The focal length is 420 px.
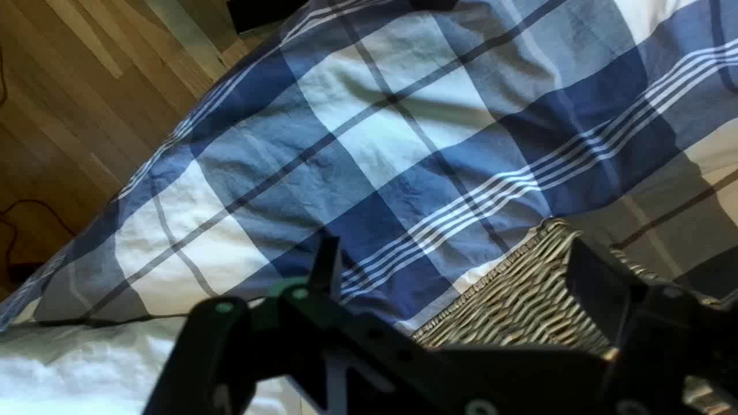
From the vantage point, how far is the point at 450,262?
49.9cm

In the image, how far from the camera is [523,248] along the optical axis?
48.9cm

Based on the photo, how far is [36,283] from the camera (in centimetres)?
54.5

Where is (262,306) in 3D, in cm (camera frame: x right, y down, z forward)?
(-3.1, 2.7, 11.9)

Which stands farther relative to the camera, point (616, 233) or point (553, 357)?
point (616, 233)

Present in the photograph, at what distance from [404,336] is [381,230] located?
0.395 m

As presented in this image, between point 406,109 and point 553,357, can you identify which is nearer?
point 553,357

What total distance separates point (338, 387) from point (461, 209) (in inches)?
15.59

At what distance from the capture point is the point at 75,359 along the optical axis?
1.528ft

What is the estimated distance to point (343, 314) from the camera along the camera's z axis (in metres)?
0.101

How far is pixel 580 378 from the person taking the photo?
8.7 cm

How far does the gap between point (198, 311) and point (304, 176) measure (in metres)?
0.373

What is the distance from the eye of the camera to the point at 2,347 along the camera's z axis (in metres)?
0.482

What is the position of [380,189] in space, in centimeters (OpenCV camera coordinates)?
(0.9, -2.2, 47.3)

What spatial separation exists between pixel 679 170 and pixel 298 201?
0.427 m

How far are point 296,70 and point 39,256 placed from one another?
132.4cm

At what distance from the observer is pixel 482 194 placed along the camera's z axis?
47.1cm

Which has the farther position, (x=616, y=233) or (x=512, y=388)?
(x=616, y=233)

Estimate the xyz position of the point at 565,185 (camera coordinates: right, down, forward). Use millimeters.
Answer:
(215, -27, 471)

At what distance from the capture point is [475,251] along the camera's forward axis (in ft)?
1.620

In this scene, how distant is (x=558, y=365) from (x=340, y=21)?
421 millimetres
